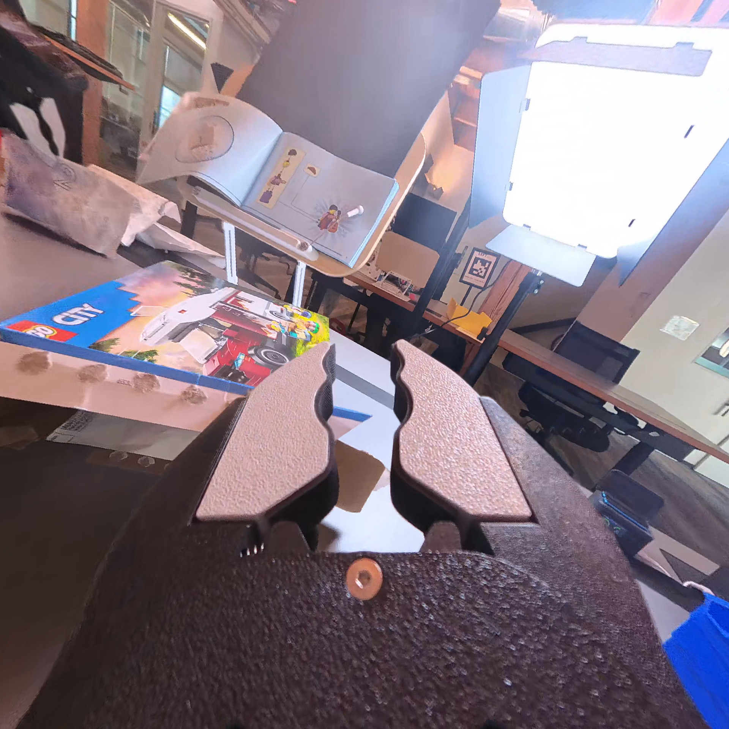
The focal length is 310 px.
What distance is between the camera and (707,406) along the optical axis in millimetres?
3794

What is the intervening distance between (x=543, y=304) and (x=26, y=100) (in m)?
5.010

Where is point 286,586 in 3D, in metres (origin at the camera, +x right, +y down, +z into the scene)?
(-0.012, 0.035, 0.049)

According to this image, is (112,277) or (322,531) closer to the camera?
(322,531)

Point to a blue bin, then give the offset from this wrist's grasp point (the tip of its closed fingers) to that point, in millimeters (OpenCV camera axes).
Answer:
(702, 647), offset (279, 242, 109)

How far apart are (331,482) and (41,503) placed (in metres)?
0.222

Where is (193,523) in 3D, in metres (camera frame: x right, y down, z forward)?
(-0.034, 0.032, 0.061)

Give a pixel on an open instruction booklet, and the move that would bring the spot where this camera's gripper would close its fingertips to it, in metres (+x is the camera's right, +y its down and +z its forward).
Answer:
(300, 185), offset (-0.089, -0.239, 0.278)

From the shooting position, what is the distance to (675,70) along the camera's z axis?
285 mm

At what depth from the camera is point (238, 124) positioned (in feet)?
1.343

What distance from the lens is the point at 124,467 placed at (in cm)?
22.2

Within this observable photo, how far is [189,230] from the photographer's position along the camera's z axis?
7.961 ft

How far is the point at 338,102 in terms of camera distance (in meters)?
0.433

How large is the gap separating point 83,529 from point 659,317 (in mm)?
5253

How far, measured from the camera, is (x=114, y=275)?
472mm

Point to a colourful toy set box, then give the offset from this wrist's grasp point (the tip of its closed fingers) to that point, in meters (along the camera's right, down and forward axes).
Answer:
(177, 323), offset (-0.163, -0.027, 0.124)

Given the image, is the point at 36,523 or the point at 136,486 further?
the point at 136,486

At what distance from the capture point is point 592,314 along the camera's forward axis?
14.468ft

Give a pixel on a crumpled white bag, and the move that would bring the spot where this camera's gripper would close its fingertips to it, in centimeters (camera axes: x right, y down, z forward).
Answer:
(79, 201), offset (-44.5, -24.6, 33.3)

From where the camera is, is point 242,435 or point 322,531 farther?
point 322,531

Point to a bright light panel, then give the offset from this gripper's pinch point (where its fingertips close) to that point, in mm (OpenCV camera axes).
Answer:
[615, 138], offset (323, -282, 249)

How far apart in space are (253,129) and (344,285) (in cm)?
145.5
